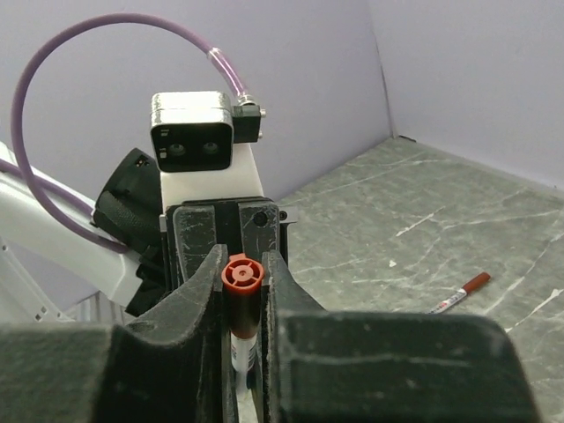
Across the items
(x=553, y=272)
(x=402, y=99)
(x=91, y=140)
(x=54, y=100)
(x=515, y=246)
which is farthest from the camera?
(x=402, y=99)

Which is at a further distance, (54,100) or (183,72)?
(183,72)

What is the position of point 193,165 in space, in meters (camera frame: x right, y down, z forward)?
(-0.049, -0.026, 0.210)

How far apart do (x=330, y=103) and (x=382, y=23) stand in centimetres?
18.9

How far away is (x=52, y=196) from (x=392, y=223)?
537 mm

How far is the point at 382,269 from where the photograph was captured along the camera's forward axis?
1.974 feet

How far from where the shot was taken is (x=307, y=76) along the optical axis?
0.80 m

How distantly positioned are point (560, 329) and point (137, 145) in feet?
2.25

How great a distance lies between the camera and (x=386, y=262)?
0.61 m

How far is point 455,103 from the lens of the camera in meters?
0.74

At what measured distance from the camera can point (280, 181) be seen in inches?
34.08

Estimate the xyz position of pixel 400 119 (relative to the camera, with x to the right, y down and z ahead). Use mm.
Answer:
(276, -215, 902)

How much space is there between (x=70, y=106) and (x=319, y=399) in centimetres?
71.8

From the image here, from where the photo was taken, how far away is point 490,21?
590 millimetres

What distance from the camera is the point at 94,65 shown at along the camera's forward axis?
2.020ft

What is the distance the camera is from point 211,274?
0.366 feet

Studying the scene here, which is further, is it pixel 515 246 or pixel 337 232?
pixel 337 232
